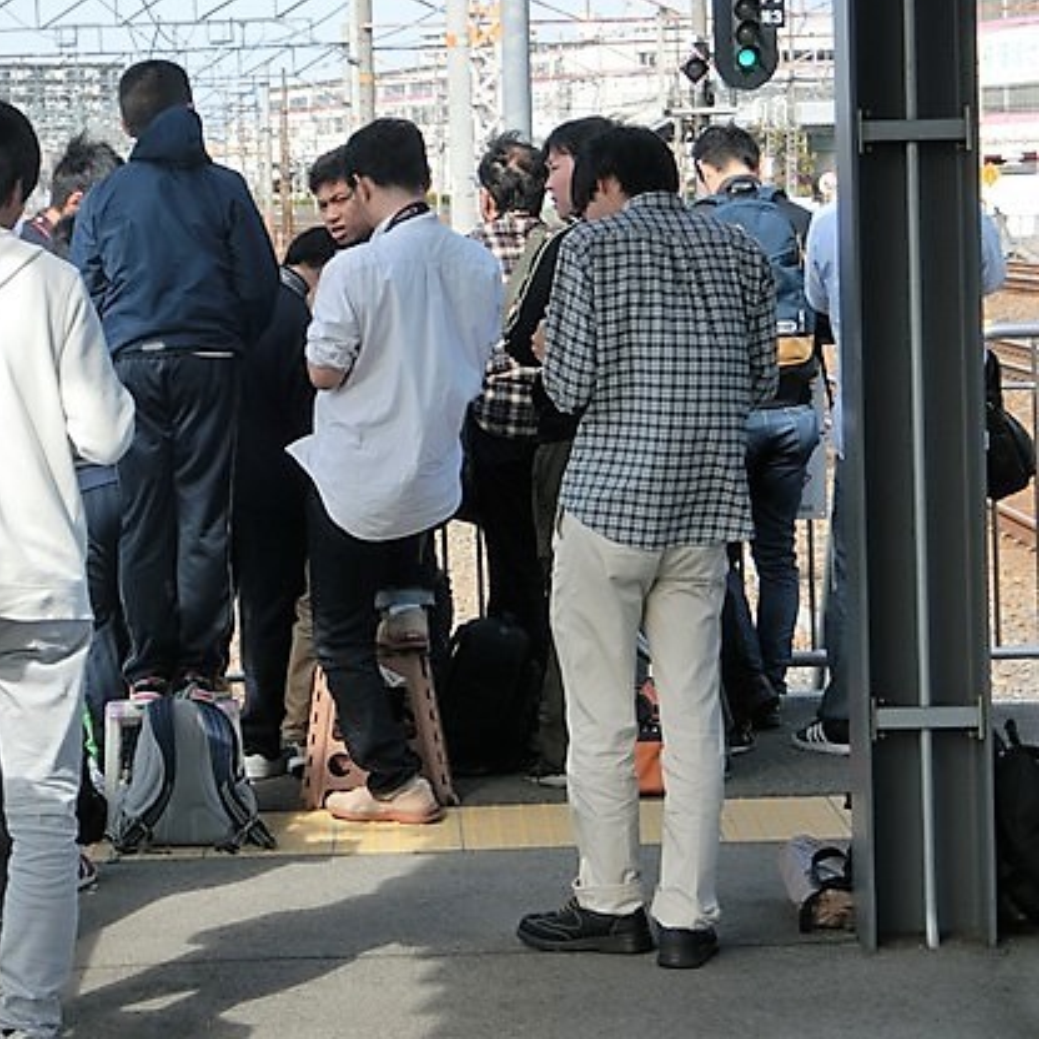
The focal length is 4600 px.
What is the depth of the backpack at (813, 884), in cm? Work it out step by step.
Opposite edges: (811, 836), (811, 934)
Actual size: about 23.5 cm
Size in the image = 934 - 836 = 98 px
Depth = focal length * actual size / size in the image = 4600 * 23.5 / 98 = 1103.1 cm
